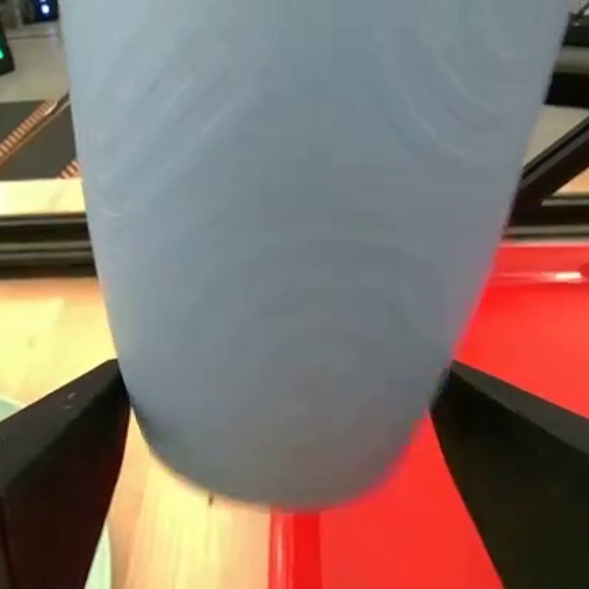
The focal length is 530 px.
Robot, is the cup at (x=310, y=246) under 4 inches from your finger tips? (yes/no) Yes.
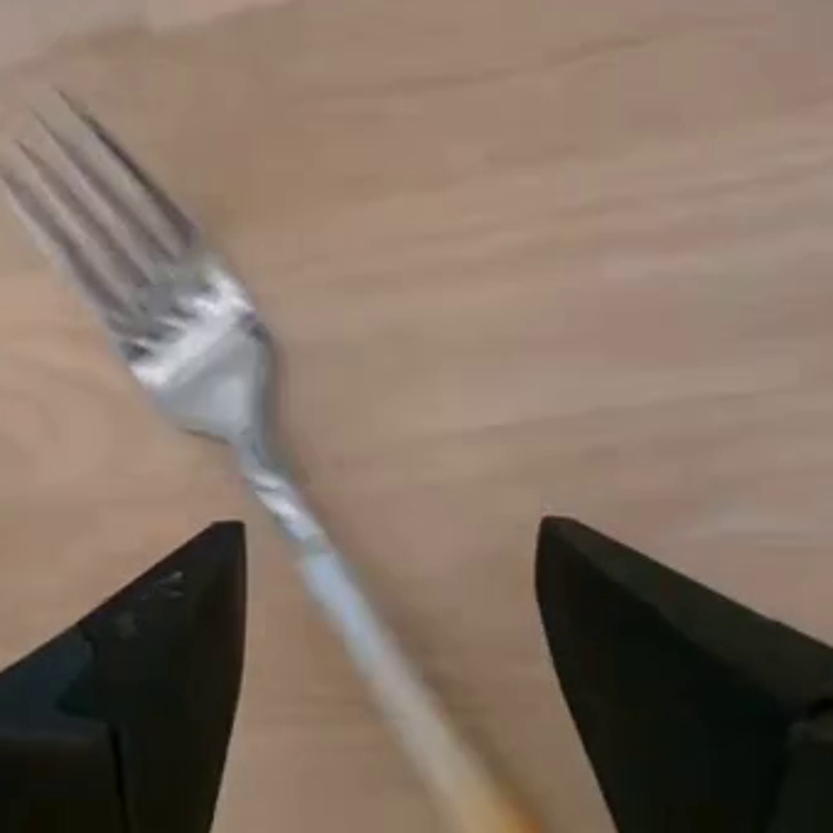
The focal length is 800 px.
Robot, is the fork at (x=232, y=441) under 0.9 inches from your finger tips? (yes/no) No.
